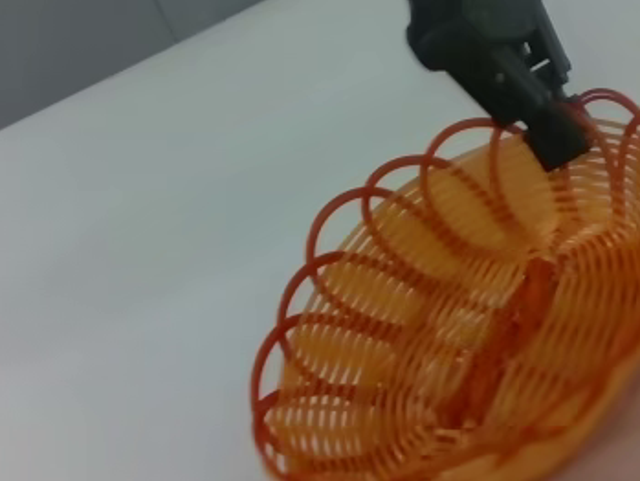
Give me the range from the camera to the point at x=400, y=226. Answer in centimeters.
42.4
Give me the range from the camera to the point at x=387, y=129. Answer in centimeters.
57.5
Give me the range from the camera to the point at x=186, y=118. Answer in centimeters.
69.5
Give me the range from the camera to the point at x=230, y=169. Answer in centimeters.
61.0
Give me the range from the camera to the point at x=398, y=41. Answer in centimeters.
66.3
